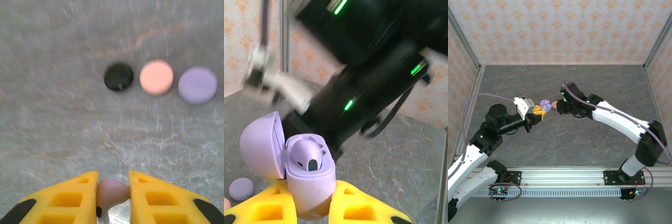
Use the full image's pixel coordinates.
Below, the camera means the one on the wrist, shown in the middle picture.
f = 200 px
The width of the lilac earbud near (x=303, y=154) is 1.3 centimeters.
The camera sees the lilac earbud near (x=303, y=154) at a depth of 7.5 centimeters.
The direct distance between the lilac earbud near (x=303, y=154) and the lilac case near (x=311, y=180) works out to 1.0 centimeters.
